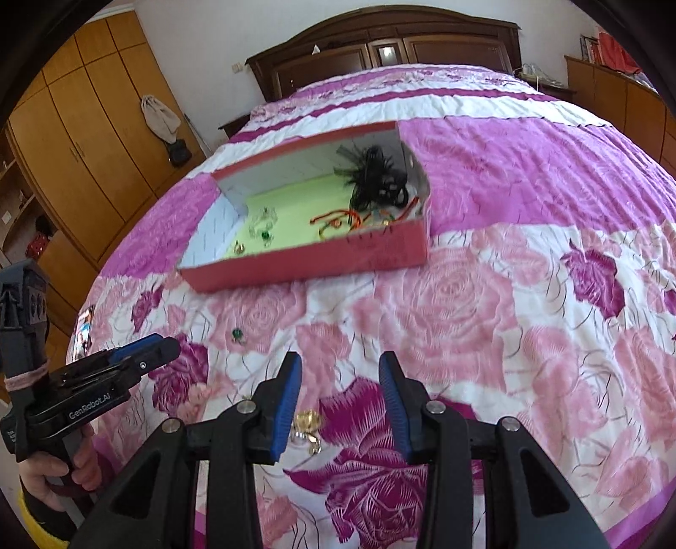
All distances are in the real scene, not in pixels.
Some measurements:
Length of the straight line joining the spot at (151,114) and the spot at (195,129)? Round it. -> About 0.57 meters
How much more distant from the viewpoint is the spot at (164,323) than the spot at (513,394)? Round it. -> About 0.14 meters
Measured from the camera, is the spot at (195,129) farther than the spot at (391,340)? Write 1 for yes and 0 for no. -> 1
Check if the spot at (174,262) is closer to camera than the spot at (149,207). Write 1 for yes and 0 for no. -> 1
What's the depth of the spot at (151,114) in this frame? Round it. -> About 1.34 meters
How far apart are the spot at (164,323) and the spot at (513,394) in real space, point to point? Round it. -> About 0.36 meters
